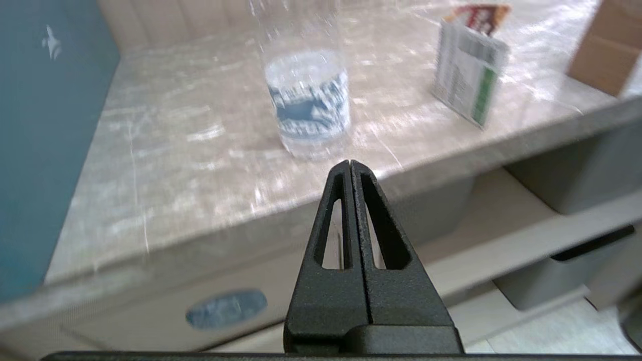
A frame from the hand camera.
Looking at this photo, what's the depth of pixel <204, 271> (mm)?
It's roughly 338 millimeters from the lens.
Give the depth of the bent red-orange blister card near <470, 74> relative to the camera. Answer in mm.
That's 303 millimeters.
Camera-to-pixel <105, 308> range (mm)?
327 millimeters, roughly.
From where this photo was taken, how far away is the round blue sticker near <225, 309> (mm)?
I'd estimate 412 millimeters.
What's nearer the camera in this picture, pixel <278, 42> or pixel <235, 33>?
The closer one is pixel <278, 42>.
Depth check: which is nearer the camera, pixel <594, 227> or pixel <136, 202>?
Pretty sure it's pixel <136, 202>.
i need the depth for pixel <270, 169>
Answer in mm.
305 millimeters.
